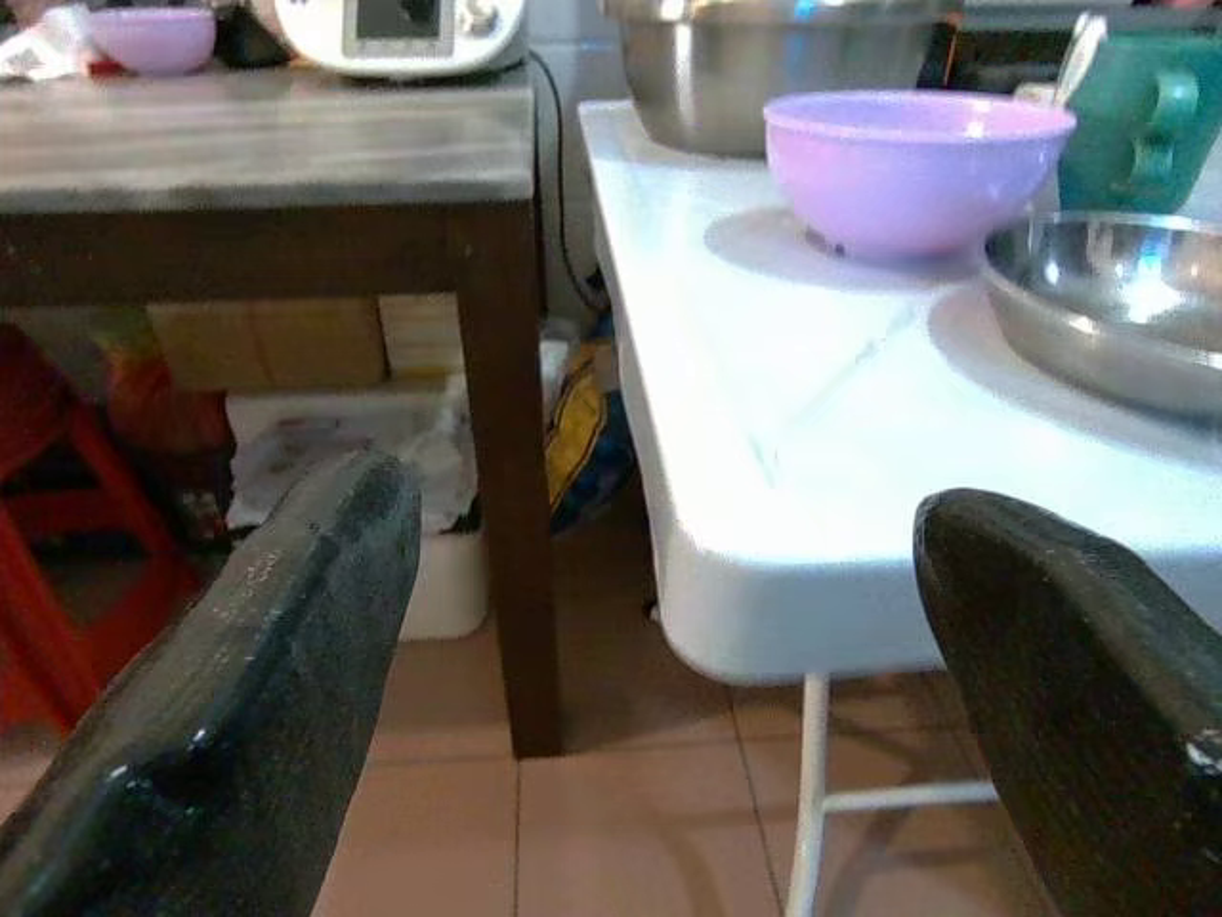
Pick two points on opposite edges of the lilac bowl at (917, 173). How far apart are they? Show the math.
Physical span ≈ 12.2 cm
Opposite edges: (772, 173), (1049, 173)
Span in the image = 1049 - 772 = 277 px
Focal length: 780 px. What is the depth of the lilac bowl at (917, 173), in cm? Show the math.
Distance from the camera = focal length × physical span / span in the image = 780 × 12.2 / 277 = 34.4 cm
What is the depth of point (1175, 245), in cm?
33.0
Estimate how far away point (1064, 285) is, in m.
0.333
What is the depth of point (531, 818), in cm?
89.4
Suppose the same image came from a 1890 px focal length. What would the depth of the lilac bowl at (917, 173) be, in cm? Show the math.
Distance from the camera = focal length × physical span / span in the image = 1890 × 12.2 / 277 = 83.2 cm
